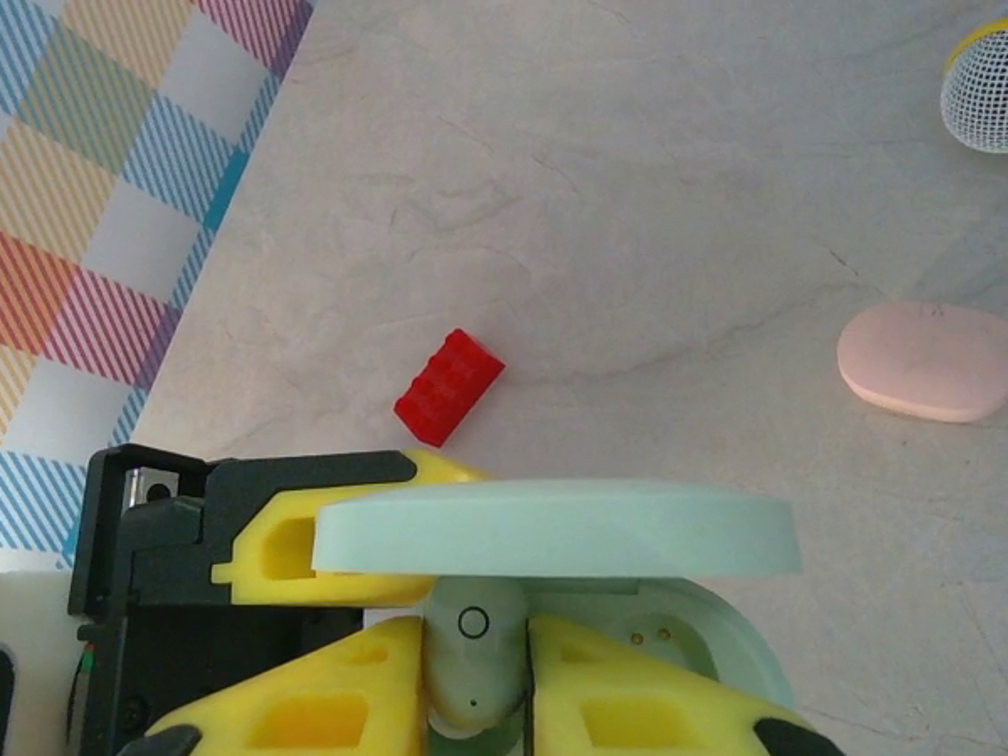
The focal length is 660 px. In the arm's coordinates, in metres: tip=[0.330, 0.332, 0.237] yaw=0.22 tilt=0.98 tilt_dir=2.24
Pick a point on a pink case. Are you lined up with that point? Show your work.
Pink case: pixel (924, 362)
Where the gripper would land if lowered straight down: (474, 654)
Error right in the image ~ 0.077 m
Error up in the image ~ 0.104 m
Image right, in the arm's axes = (cos(yaw), sin(yaw)) = (cos(0.22), sin(0.22)) = (0.976, 0.218)
Image up, in the arm's axes = (-sin(yaw), cos(yaw)) = (-0.218, 0.976)
Move = error right * image right + error up * image up = 0.077 * (0.976, 0.218) + 0.104 * (-0.218, 0.976) = (0.052, 0.118) m
Goal = tip + move = (0.330, 0.332) + (0.052, 0.118) = (0.382, 0.450) m
Length of the move = sqrt(0.052**2 + 0.118**2) = 0.129 m
Lined up (within 0.02 m)? 0.129 >= 0.02, so no
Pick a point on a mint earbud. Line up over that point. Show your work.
Mint earbud: pixel (476, 656)
Where the gripper would land if lowered straight down: (474, 654)
Error right in the image ~ 0.006 m
Error up in the image ~ 0.000 m
Image right, in the arm's axes = (cos(yaw), sin(yaw)) = (cos(0.22), sin(0.22)) = (0.976, 0.218)
Image up, in the arm's axes = (-sin(yaw), cos(yaw)) = (-0.218, 0.976)
Move = error right * image right + error up * image up = 0.006 * (0.976, 0.218) + 0.000 * (-0.218, 0.976) = (0.006, 0.001) m
Goal = tip + move = (0.330, 0.332) + (0.006, 0.001) = (0.336, 0.333) m
Length of the move = sqrt(0.006**2 + 0.001**2) = 0.006 m
Lined up before the move (within 0.02 m)? 0.006 < 0.02, so yes
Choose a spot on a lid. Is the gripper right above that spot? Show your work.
Lid: pixel (556, 530)
Where the gripper would land if lowered straight down: (474, 654)
Error right in the image ~ 0.026 m
Error up in the image ~ 0.011 m
Image right, in the arm's axes = (cos(yaw), sin(yaw)) = (cos(0.22), sin(0.22)) = (0.976, 0.218)
Image up, in the arm's axes = (-sin(yaw), cos(yaw)) = (-0.218, 0.976)
Move = error right * image right + error up * image up = 0.026 * (0.976, 0.218) + 0.011 * (-0.218, 0.976) = (0.023, 0.016) m
Goal = tip + move = (0.330, 0.332) + (0.023, 0.016) = (0.353, 0.348) m
Length of the move = sqrt(0.023**2 + 0.016**2) = 0.028 m
Lined up (within 0.02 m)? 0.028 >= 0.02, so no
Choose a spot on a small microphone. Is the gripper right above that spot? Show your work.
Small microphone: pixel (980, 93)
Where the gripper would land if lowered straight down: (474, 654)
Error right in the image ~ 0.117 m
Error up in the image ~ 0.201 m
Image right, in the arm's axes = (cos(yaw), sin(yaw)) = (cos(0.22), sin(0.22)) = (0.976, 0.218)
Image up, in the arm's axes = (-sin(yaw), cos(yaw)) = (-0.218, 0.976)
Move = error right * image right + error up * image up = 0.117 * (0.976, 0.218) + 0.201 * (-0.218, 0.976) = (0.070, 0.222) m
Goal = tip + move = (0.330, 0.332) + (0.070, 0.222) = (0.400, 0.554) m
Length of the move = sqrt(0.070**2 + 0.222**2) = 0.233 m
Lined up (within 0.02 m)? 0.233 >= 0.02, so no
